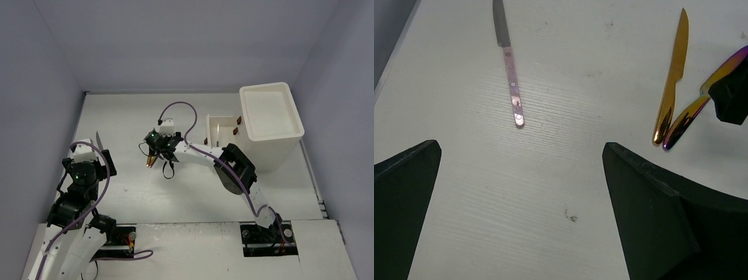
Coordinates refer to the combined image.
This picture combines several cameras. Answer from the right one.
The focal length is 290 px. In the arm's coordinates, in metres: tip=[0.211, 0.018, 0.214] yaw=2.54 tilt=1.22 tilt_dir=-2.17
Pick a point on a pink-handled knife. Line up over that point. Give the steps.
Pink-handled knife: pixel (509, 58)
Spot straight below the gripper: (528, 186)
Error right in the image ≈ -0.028 m
Error up in the image ≈ 0.173 m
Image right, in the arm's axes = (cos(yaw), sin(yaw)) = (cos(2.54), sin(2.54)) = (-0.824, 0.566)
Image up, in the arm's axes = (-sin(yaw), cos(yaw)) = (-0.566, -0.824)
Move = error right × image right + error up × image up = -0.028 × (-0.824, 0.566) + 0.173 × (-0.566, -0.824) = (-0.075, -0.158) m
Target = tip + move = (0.211, 0.018) + (-0.075, -0.158) = (0.136, -0.140) m
Length of the move = √((-0.075)² + (-0.158)²) = 0.175 m
Lined up to begin with (within 0.02 m)? 0.175 ≥ 0.02, so no
